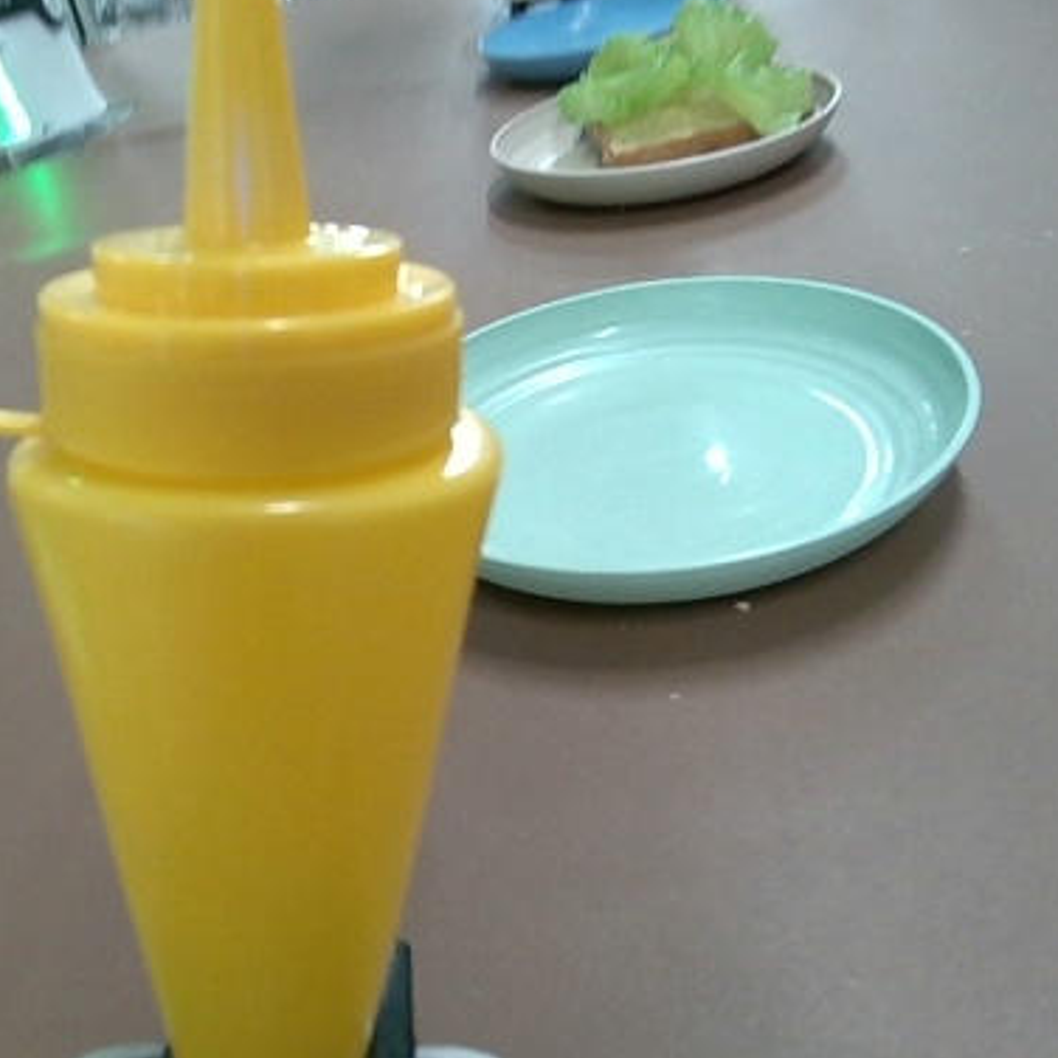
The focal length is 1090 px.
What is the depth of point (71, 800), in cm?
30.8
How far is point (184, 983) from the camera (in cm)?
9.7
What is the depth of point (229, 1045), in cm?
10.1
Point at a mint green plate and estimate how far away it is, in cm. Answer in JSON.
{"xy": [710, 437], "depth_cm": 37.7}
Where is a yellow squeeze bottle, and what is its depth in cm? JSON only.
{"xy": [254, 482], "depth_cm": 7.5}
